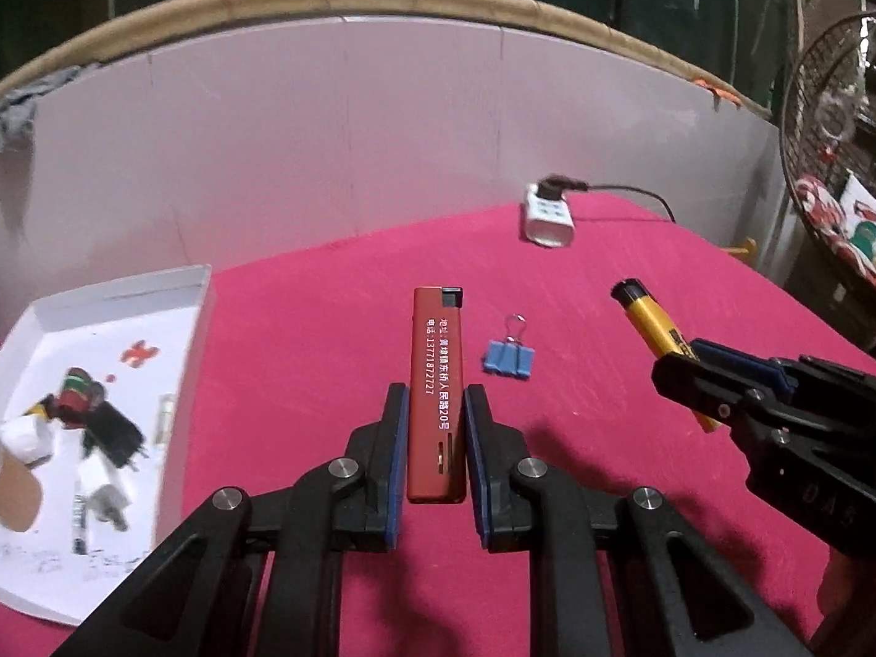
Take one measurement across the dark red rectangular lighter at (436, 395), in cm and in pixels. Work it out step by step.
Actual span ≈ 1.6 cm
Edge pixels: (410, 395), (462, 395)
Span in the image = 462 - 410 = 52 px
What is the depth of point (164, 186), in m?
0.294
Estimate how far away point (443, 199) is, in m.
0.460
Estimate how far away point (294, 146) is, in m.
0.343
